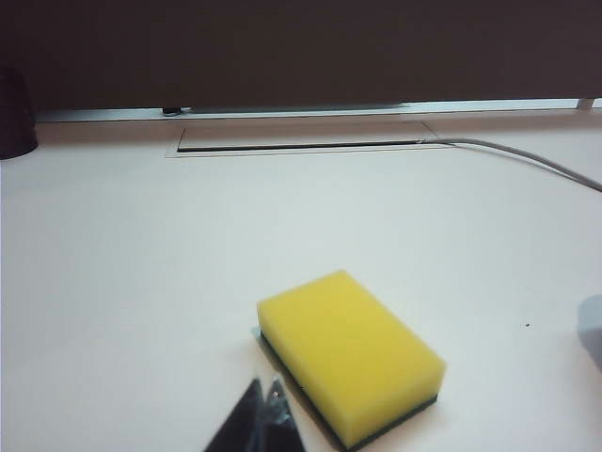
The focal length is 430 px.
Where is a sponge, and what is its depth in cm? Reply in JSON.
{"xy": [360, 364], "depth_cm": 24.4}
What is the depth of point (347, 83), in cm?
68.1
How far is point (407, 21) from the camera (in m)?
0.634
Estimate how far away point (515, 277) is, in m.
0.362
